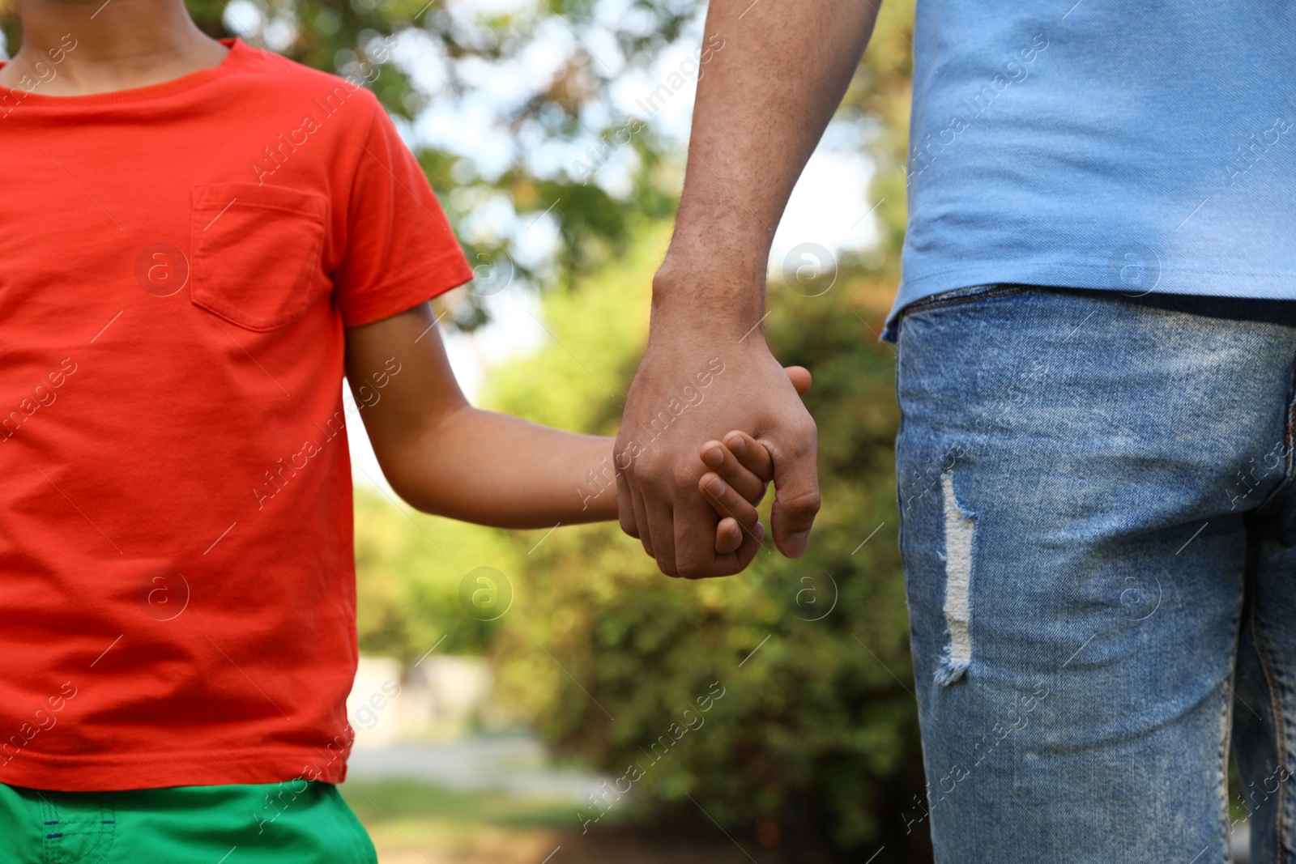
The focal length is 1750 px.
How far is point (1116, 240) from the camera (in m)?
0.918
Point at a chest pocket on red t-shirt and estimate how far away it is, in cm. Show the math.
Pixel: (257, 253)
Edges: (243, 183), (272, 329)
Size in pixels = √((272 - 243)² + (329 - 183)²) = 149 px
True size ≈ 9.0 cm
Depth = focal length · true size / size in pixels = 1750 · 9.0 / 149 = 105.7 cm
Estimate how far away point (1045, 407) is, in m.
0.922
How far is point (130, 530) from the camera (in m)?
0.998
